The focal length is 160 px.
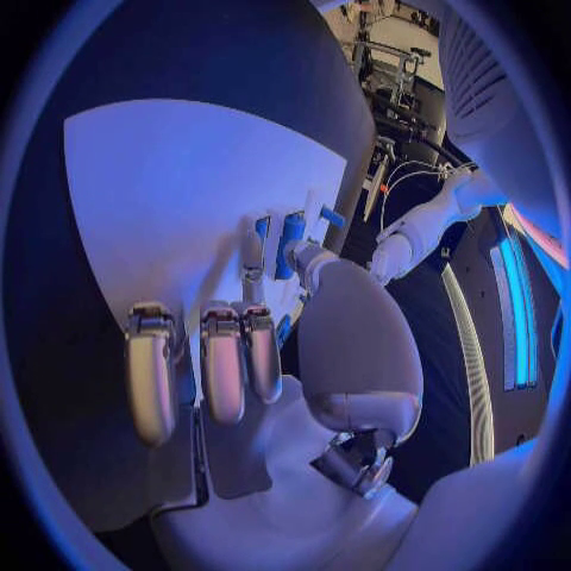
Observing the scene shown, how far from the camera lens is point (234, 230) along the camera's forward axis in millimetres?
129

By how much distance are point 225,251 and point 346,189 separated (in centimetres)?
37.6

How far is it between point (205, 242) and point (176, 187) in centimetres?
4.0

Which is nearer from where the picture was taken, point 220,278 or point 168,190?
point 168,190

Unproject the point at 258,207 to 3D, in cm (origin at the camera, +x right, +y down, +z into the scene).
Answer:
(-2.1, -5.7, 14.0)

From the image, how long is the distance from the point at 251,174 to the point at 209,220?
0.149 feet

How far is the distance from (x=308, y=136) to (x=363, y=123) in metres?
0.277

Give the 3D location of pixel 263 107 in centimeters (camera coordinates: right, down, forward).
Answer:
(-1.3, -10.7, 9.2)

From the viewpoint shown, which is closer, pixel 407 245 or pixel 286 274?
pixel 286 274

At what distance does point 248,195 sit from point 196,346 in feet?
0.407

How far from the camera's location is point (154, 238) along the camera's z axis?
0.074m

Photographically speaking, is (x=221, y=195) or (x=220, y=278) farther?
(x=220, y=278)

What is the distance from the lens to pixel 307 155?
16.5 cm

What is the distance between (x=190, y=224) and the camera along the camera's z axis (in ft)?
0.302

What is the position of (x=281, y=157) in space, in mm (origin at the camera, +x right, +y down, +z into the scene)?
(0, -96, 133)

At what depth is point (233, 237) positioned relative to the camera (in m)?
0.131

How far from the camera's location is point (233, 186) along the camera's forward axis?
10.7 cm

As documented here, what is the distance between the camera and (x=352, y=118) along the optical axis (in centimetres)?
22.2

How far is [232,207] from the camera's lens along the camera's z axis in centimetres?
11.6

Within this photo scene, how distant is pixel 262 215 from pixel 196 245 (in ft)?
0.228

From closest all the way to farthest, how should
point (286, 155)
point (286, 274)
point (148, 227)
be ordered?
1. point (148, 227)
2. point (286, 155)
3. point (286, 274)

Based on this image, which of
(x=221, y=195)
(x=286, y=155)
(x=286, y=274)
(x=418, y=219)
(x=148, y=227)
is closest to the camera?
(x=148, y=227)

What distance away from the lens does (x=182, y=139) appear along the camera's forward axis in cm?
6.3
